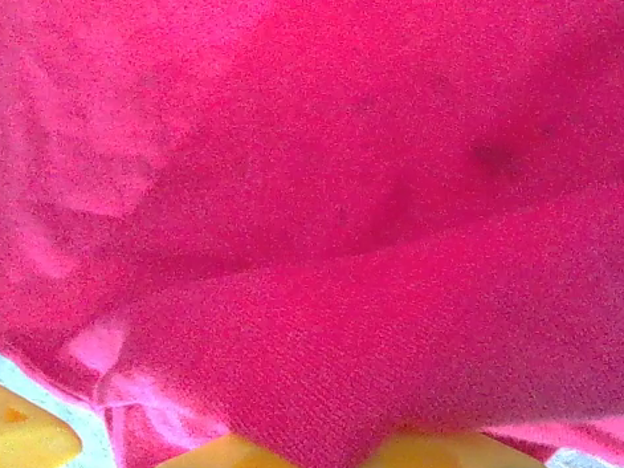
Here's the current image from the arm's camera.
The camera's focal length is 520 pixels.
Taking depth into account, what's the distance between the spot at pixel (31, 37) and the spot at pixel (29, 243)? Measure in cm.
9.6 cm.
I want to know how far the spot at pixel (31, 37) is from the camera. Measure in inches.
9.3 in.
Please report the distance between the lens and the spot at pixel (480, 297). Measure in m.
0.099 m.
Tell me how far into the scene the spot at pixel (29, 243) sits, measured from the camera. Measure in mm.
259 mm.
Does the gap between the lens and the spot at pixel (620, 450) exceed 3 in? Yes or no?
Yes.
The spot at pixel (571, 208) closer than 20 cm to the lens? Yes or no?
Yes.
